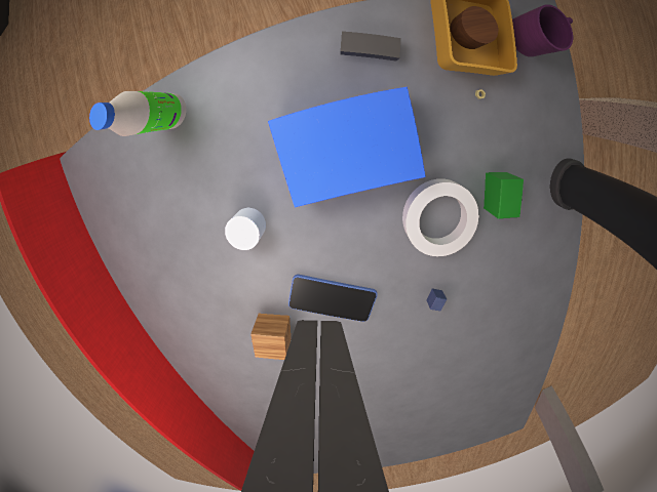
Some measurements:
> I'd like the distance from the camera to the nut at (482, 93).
roughly 0.321 m
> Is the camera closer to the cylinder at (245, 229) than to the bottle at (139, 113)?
no
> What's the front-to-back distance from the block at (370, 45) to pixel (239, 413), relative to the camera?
roughly 0.373 m
